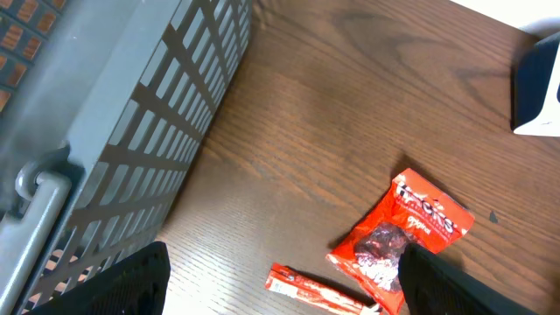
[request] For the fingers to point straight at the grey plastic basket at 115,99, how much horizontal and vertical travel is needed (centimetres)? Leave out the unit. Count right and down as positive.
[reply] -7.0, -4.2
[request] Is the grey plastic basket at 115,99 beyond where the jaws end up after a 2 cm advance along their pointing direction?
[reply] yes
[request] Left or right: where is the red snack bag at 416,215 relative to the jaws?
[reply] right
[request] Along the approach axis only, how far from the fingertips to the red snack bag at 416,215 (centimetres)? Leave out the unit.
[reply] 21.1
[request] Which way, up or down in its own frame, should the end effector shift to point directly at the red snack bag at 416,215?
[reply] down
